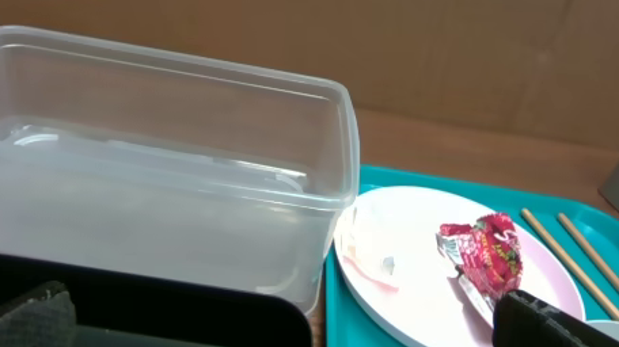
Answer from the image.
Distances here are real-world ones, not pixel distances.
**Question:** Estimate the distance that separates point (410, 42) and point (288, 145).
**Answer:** Around 10.3 inches.

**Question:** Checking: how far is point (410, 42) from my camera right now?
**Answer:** Around 22.6 inches.

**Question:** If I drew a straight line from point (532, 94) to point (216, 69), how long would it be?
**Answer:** Around 17.7 inches.

